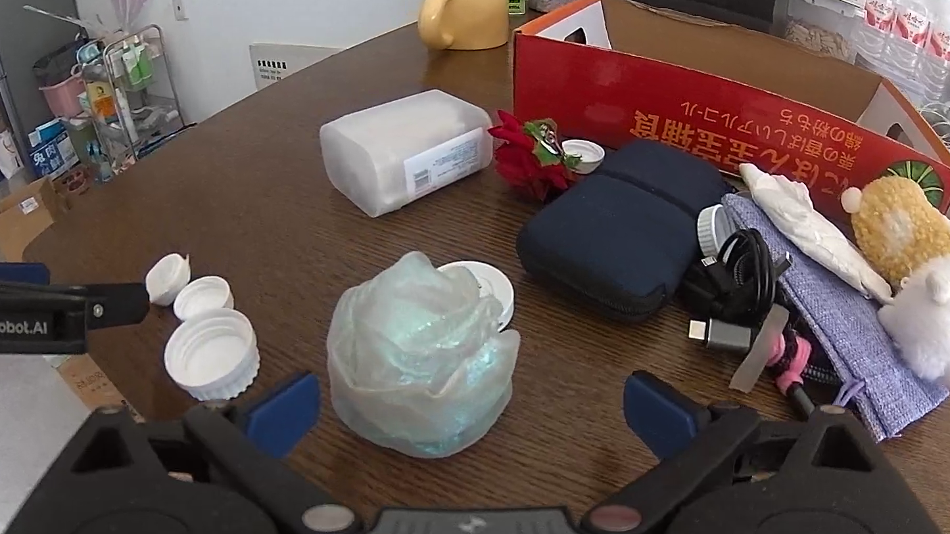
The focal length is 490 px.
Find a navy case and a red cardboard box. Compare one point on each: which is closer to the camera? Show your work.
Navy case: pixel (613, 243), depth ≈ 20.3 cm
Red cardboard box: pixel (621, 71), depth ≈ 28.3 cm
Compare the depths: 20.3 < 28.3
Closer: navy case
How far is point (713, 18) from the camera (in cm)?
54.7
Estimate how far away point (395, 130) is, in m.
0.26
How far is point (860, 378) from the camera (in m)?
0.14
